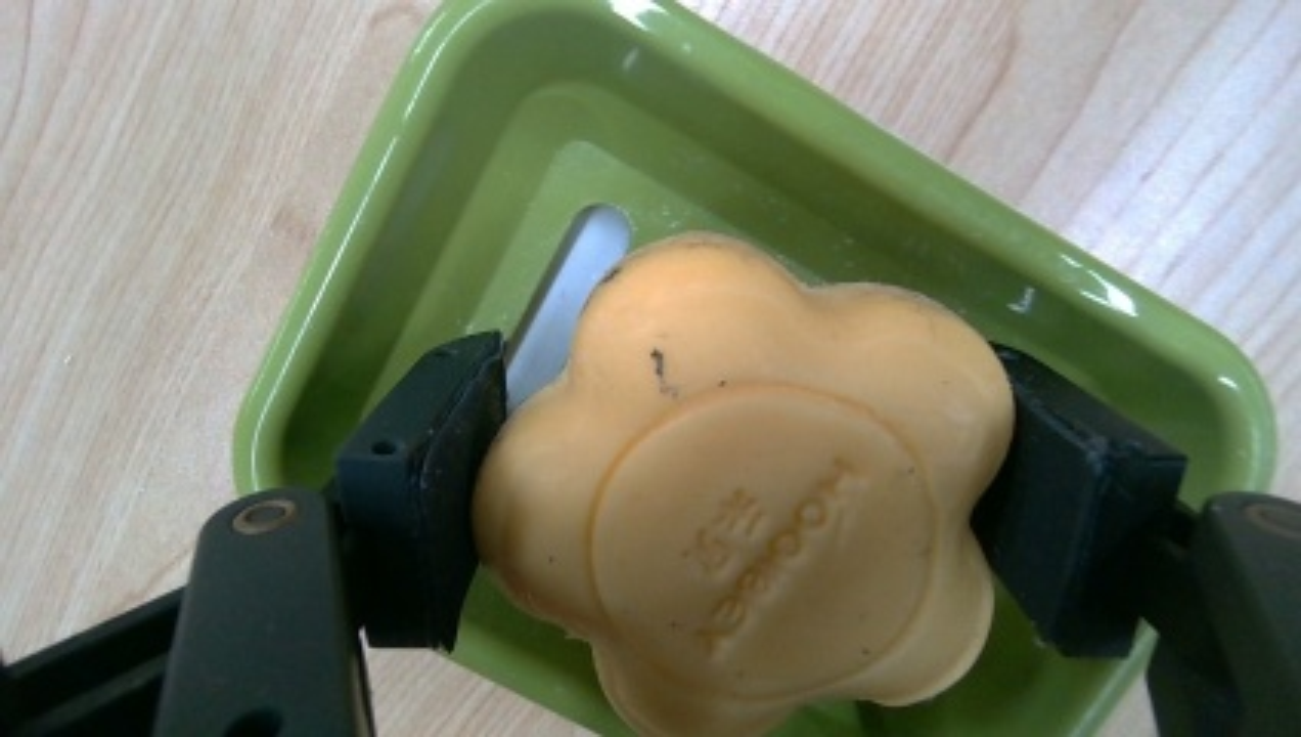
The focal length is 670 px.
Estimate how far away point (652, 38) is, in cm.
8.0
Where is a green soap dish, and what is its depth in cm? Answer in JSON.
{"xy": [572, 105], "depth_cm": 10.3}
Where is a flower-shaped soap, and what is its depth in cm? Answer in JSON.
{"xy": [734, 483], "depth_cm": 6.2}
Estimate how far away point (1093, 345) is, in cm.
9.5
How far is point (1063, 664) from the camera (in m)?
0.101
